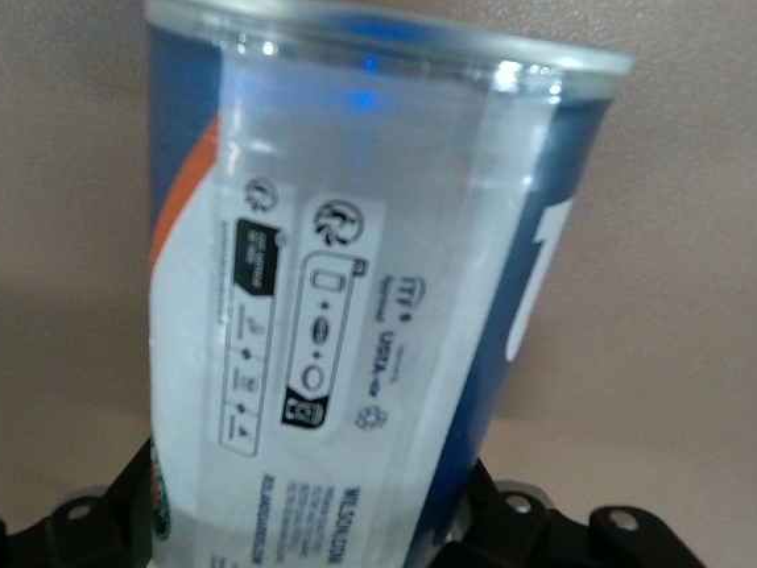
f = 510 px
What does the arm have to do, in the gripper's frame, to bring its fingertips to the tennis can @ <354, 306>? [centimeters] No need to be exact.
Roughly 1 cm right, 6 cm up and 8 cm back.

